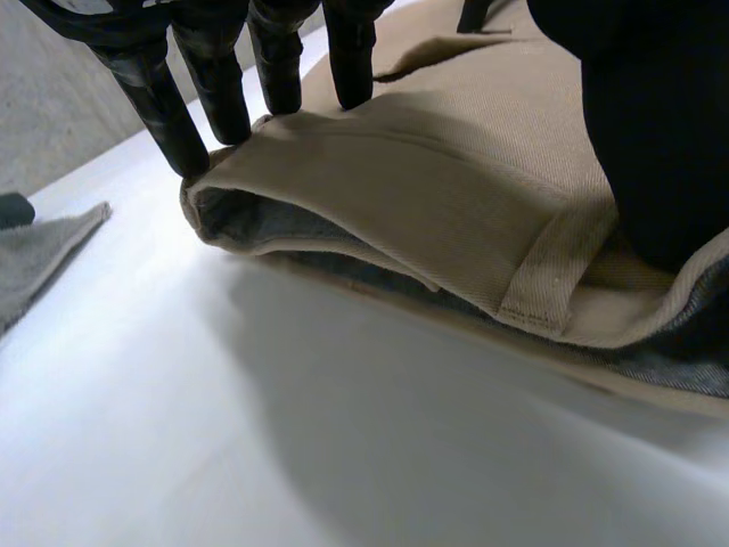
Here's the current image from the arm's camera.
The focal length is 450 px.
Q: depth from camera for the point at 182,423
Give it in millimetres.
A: The camera is 144 millimetres from the point at 182,423.
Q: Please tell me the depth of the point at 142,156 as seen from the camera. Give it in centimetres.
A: Somewhere near 43.5 centimetres.
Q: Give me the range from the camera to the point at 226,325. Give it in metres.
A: 0.176 metres or so.
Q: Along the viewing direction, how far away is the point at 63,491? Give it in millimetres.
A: Depth: 139 millimetres.
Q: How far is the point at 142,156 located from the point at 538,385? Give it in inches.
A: I get 17.2 inches.
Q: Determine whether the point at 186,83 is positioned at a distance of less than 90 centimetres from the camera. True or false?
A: True
